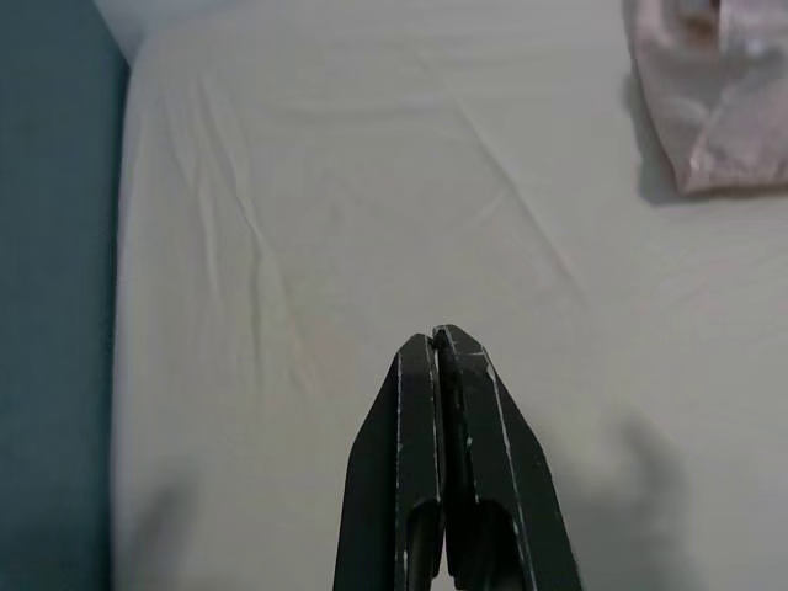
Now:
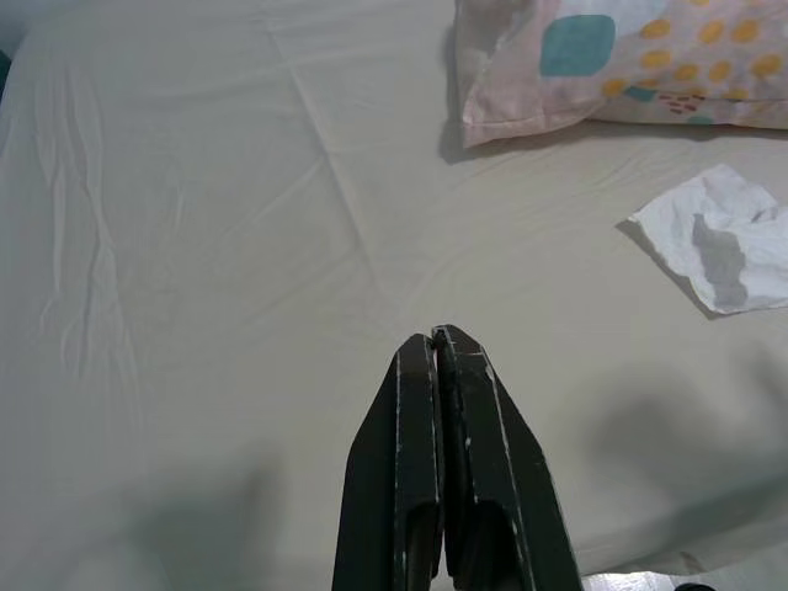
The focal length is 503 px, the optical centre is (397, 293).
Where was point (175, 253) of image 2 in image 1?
[357, 272]
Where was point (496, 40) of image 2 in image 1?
[721, 91]
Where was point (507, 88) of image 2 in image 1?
[746, 138]
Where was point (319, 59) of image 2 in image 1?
[483, 92]
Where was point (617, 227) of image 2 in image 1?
out of view
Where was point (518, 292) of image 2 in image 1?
[758, 339]
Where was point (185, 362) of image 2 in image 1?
hidden
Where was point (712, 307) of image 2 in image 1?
out of view
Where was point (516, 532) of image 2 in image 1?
on the gripper
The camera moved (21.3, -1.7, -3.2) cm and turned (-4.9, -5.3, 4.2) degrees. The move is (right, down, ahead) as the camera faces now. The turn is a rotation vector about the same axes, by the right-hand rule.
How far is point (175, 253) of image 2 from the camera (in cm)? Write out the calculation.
Match in image 1: (357, 272)
Lens distortion: small
Without the rotation = (357, 272) rotated by (4.9, 5.3, -4.2) degrees = (400, 230)
Parallax in x = 400 - 175 = 225 px
Pixels from centre = 400 - 397 = 3 px
Depth = (focal length · move right - pixels from centre · move ahead) / parallax = (503 · 21.3 - 3 · (-3.2)) / 225 = (10713.9 - (-9.6)) / 225 = 10723.5 / 225 = 47.7 cm
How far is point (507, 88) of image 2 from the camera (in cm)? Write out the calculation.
Match in image 1: (746, 138)
Lens distortion: small
Without the rotation = (746, 138) rotated by (4.9, 5.3, -4.2) degrees = (818, 46)
Parallax in x = 818 - 507 = 311 px
Pixels from centre = 818 - 397 = 421 px
Depth = (focal length · move right - pixels from centre · move ahead) / parallax = (503 · 21.3 - 421 · (-3.2)) / 311 = (10713.9 - (-1347.2)) / 311 = 12061.1 / 311 = 38.8 cm
